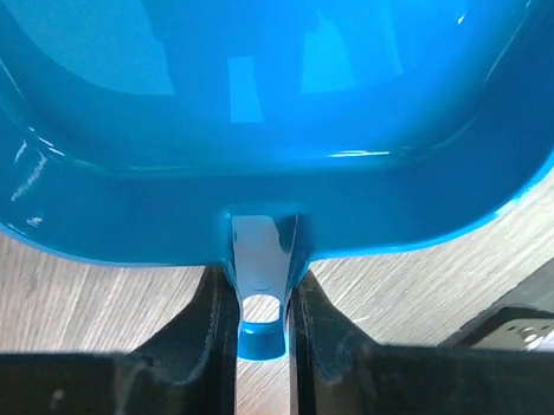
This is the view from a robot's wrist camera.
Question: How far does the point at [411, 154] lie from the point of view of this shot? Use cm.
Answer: 11.7 centimetres

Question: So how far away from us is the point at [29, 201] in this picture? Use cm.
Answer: 10.0 centimetres

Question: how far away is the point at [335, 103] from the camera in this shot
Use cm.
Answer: 11.1 centimetres

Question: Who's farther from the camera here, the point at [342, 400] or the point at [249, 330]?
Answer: the point at [249, 330]

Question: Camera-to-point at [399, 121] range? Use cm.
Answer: 11.4 centimetres

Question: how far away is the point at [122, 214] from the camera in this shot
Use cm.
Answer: 11.0 centimetres

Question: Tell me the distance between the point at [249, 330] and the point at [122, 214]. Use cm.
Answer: 5.2 centimetres

